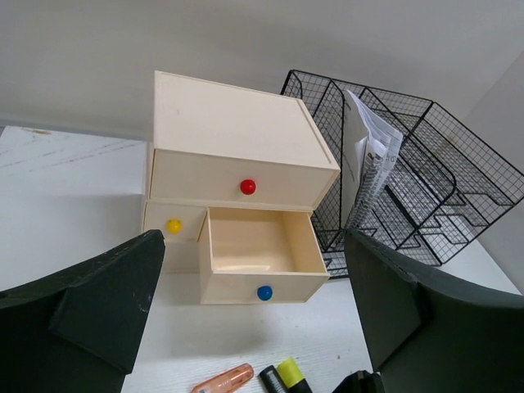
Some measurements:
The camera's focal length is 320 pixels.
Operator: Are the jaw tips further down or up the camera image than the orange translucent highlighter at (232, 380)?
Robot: up
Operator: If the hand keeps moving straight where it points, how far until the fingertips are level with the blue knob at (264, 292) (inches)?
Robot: 3.1 inches
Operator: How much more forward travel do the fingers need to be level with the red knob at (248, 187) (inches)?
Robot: 6.8 inches
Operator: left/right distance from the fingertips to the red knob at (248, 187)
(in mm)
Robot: left: 12 millimeters
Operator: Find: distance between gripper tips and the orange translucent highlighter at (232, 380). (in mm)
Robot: 338 millimeters
